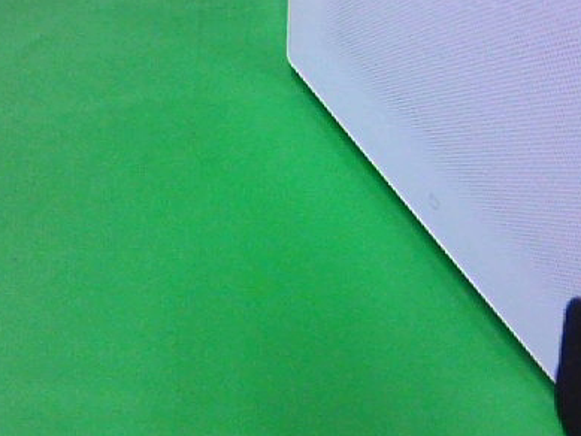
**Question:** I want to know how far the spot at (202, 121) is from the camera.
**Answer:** about 51.0 cm

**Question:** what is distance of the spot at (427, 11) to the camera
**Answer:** about 36.0 cm

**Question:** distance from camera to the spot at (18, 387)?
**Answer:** about 39.0 cm

